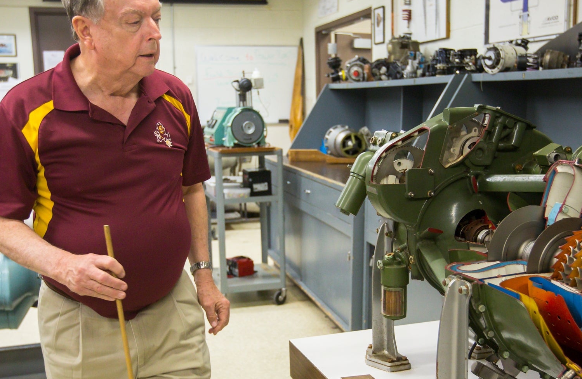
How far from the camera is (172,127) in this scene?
4.87ft

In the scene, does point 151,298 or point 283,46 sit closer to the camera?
point 151,298

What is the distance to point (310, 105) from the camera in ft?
23.7

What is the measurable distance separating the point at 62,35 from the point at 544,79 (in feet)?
19.6

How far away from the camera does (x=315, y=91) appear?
23.0 feet

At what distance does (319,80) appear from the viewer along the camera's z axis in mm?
6909

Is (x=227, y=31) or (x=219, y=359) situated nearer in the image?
(x=219, y=359)

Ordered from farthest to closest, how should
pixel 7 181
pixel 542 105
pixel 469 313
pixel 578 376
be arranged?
pixel 542 105 → pixel 7 181 → pixel 469 313 → pixel 578 376

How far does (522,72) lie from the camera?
2382 mm

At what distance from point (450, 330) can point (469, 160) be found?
41 cm

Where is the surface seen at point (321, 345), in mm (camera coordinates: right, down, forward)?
(72, 373, 1543)

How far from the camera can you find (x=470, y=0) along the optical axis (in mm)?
3633

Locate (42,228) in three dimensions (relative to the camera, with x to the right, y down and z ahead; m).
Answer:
(-0.51, 0.08, 1.40)

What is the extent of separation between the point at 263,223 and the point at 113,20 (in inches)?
136

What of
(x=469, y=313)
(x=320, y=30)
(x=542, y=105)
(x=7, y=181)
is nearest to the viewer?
(x=469, y=313)

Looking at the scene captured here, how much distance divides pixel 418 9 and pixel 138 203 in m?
3.27

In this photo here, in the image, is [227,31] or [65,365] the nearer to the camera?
[65,365]

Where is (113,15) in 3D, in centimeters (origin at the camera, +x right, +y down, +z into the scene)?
(-34, -33, 132)

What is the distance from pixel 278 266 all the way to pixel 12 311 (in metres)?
2.42

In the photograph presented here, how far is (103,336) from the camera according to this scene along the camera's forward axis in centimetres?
138

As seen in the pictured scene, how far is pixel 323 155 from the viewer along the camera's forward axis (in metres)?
4.53

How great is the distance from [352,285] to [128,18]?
2.15 meters

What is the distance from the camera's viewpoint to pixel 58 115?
52.8 inches
